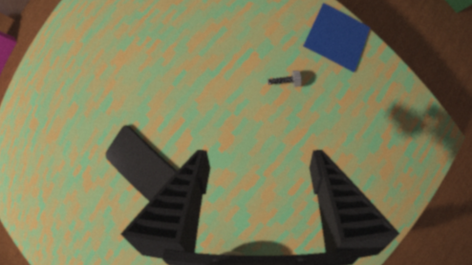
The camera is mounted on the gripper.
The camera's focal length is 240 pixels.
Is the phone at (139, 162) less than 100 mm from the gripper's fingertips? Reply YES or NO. NO
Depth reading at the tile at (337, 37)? The camera is 347 mm from the tile at (337, 37).
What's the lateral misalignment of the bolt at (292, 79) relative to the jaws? About 46 mm right.
